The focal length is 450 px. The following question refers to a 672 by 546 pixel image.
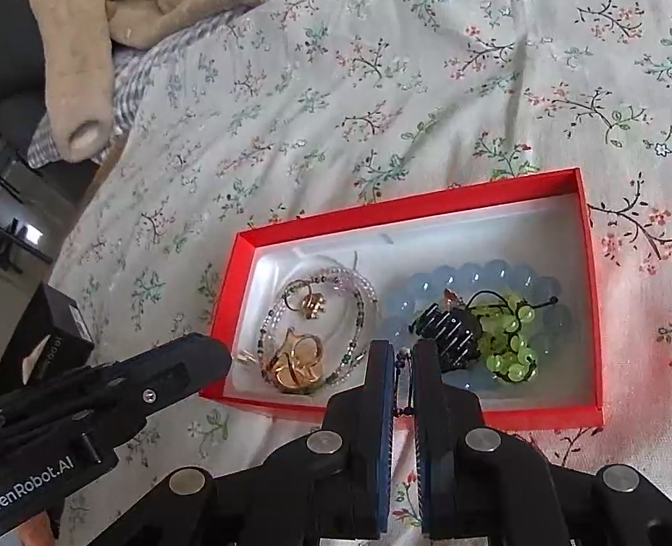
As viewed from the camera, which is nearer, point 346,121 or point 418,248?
point 418,248

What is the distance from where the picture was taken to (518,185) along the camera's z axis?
16.5 cm

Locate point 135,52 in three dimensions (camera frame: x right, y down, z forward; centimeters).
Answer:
(-47.0, -47.5, 83.8)

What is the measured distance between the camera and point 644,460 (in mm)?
132

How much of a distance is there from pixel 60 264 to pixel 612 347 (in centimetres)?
60.0

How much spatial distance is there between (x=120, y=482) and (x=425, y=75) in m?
0.40

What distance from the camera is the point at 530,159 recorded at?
0.743 ft

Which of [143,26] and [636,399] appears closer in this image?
[636,399]

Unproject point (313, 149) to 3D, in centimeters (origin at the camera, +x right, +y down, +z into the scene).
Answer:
(-1.9, -9.6, 34.1)

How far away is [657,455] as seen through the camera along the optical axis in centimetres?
13.0

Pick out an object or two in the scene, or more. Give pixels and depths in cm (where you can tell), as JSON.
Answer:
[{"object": "blue bead bracelet", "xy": [476, 277]}, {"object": "green beads", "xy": [509, 332], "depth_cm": 14.3}]

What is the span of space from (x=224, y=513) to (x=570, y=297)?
0.439 ft

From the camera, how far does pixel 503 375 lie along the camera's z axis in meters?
0.14

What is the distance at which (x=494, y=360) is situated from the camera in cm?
13.9

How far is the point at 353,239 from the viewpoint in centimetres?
22.1

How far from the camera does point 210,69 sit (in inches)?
20.46

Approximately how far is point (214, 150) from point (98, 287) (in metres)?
0.19

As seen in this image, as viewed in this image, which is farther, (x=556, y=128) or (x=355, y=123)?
(x=355, y=123)
